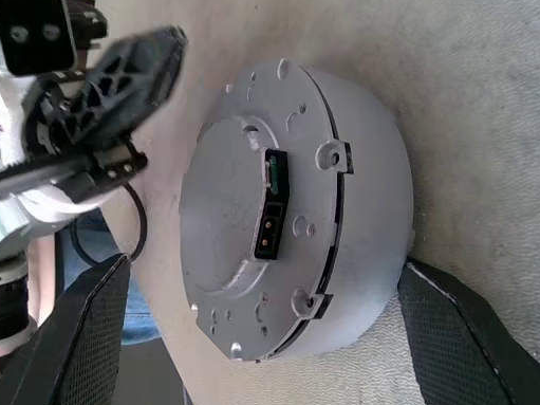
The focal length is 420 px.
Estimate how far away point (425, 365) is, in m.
0.085
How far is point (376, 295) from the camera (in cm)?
10.2
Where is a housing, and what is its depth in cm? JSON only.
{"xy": [362, 239], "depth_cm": 9.6}
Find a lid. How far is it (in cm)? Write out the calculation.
Pixel: (246, 233)
Edges: (237, 357), (280, 61)
Apparent size = √((280 - 237)² + (357 - 61)²) = 299 px
True size ≈ 8.5 cm
Distance = focal length · true size / apparent size = 420 · 8.5 / 299 = 11.9 cm
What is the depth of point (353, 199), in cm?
9.5
